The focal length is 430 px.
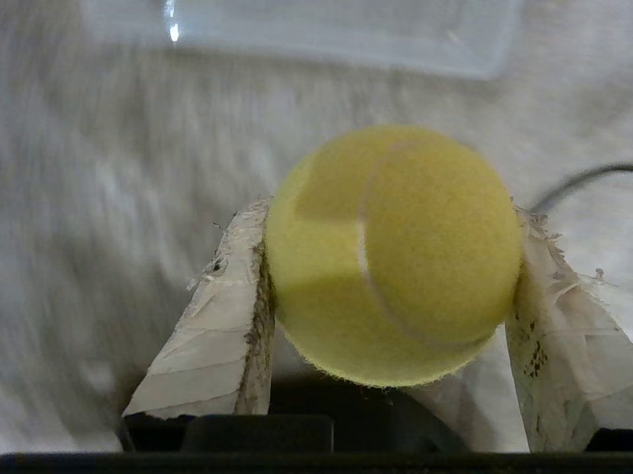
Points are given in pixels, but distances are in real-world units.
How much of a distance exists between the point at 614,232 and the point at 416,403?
13.80 inches

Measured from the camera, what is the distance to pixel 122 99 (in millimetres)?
373

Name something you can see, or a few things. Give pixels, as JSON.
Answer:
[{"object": "tennis ball", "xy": [391, 253]}]

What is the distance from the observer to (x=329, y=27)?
0.344 meters

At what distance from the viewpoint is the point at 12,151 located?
396 mm

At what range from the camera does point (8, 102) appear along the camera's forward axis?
0.373 m

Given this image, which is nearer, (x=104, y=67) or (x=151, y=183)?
(x=104, y=67)

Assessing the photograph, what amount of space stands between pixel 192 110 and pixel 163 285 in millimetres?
200

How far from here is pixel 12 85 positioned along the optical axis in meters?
0.366

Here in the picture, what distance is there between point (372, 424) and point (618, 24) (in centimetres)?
54.1

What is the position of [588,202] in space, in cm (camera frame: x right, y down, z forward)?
(29.6, -3.7, 43.9)

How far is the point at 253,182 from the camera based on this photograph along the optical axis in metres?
0.416

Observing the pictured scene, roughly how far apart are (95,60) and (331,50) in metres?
0.192

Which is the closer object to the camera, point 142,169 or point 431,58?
point 431,58

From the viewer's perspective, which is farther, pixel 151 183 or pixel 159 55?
pixel 151 183

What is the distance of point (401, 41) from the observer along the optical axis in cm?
35.1

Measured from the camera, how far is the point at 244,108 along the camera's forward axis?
379 millimetres

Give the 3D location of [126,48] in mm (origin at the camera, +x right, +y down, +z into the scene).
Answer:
(-151, -151, 351)
